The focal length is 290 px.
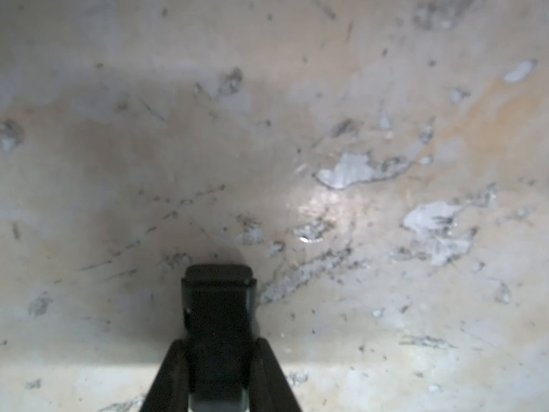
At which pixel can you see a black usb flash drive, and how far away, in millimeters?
(218, 313), 81 millimeters

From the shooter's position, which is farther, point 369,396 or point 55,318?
point 369,396

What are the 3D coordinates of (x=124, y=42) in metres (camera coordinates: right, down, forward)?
(-0.033, -0.034, 0.058)

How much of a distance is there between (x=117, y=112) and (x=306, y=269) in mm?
66

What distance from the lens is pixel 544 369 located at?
123mm

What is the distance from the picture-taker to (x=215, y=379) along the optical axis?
0.289 feet

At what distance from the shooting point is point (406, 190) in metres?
0.085

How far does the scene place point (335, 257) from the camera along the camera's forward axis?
0.298 ft

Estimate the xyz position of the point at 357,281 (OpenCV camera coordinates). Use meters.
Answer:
(0.025, 0.021, 0.096)

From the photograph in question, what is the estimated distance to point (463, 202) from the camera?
0.089 metres

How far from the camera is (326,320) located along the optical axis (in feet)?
0.330

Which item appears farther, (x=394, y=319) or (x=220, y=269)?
(x=394, y=319)

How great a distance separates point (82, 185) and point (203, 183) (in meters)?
0.032

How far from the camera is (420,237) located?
0.092 meters

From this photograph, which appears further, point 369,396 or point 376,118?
point 369,396

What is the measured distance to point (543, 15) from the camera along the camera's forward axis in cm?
7.2

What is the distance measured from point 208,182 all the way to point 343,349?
0.239 feet

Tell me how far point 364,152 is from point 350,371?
0.076 metres
